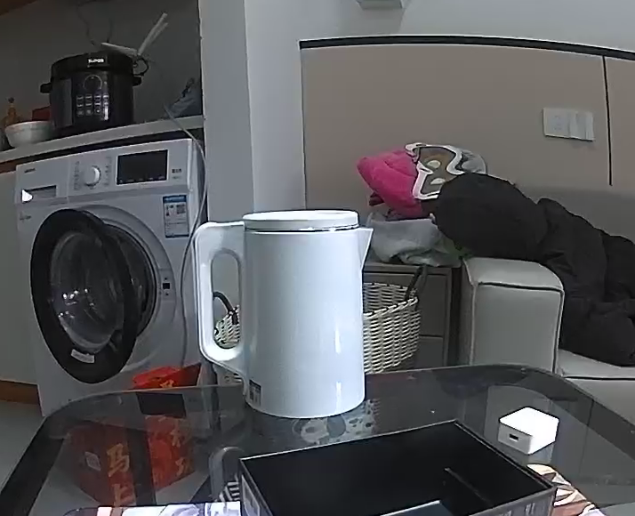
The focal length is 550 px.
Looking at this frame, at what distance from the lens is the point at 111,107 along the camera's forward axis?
1.563 meters

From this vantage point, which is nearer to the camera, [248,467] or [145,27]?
[248,467]

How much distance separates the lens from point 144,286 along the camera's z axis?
1.391 meters

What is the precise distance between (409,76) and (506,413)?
55.39 inches

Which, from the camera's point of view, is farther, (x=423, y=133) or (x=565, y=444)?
(x=423, y=133)

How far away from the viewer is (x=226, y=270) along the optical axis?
0.759m

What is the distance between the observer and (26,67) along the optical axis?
2.075 metres

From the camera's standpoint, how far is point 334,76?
71.42 inches

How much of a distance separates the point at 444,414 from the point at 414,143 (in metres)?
1.256

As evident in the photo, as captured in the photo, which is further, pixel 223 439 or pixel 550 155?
pixel 550 155

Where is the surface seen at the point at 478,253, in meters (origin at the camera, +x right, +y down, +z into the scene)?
(0.395, -0.020, 1.314)

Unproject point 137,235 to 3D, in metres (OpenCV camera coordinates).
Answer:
(-0.470, -0.069, 1.391)

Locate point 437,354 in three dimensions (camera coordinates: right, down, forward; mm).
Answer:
(325, 250, 1434)

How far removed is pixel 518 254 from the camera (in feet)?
4.048

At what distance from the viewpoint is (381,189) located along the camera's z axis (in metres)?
1.499

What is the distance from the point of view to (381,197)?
1545 millimetres

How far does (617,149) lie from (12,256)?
2.051 meters

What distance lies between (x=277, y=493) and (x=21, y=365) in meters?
1.708

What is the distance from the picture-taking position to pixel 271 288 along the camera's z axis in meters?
0.588

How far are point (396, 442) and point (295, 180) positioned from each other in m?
1.431

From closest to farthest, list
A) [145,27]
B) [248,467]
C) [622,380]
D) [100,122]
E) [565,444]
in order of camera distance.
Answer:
1. [248,467]
2. [565,444]
3. [622,380]
4. [100,122]
5. [145,27]

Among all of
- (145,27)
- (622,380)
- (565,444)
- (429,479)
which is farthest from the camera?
(145,27)

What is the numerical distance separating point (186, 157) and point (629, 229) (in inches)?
55.37
